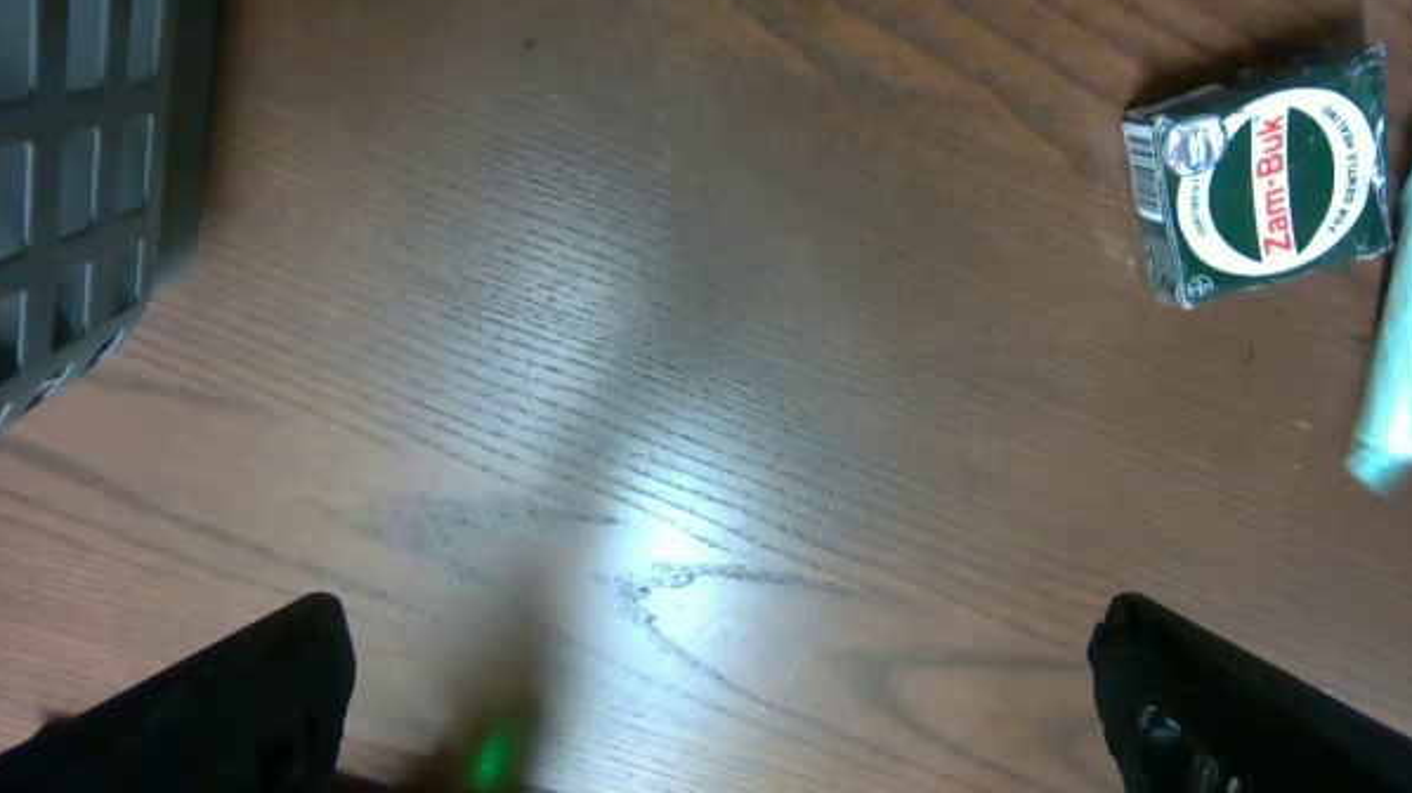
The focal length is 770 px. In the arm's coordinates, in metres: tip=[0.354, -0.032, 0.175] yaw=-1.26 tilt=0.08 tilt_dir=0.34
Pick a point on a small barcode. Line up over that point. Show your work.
Small barcode: at (1136, 130)
Where the gripper would land: (713, 272)
Gap right in the image ~ 0.131 m
Gap up in the image ~ 0.050 m
Image right, in the arm's axes = (cos(yaw), sin(yaw)) = (cos(-1.26), sin(-1.26)) = (0.306, -0.952)
Image up, in the arm's axes = (-sin(yaw), cos(yaw)) = (0.952, 0.306)
Move = gap right * image right + gap up * image up = 0.131 * (0.306, -0.952) + 0.050 * (0.952, 0.306) = (0.088, -0.109) m
New position = tip + move = (0.354, -0.032) + (0.088, -0.109) = (0.442, -0.141) m
Distance to move = sqrt(0.088**2 + (-0.109)**2) = 0.140 m
Lined up before the move (within 0.02 m)? 0.140 >= 0.02, so no
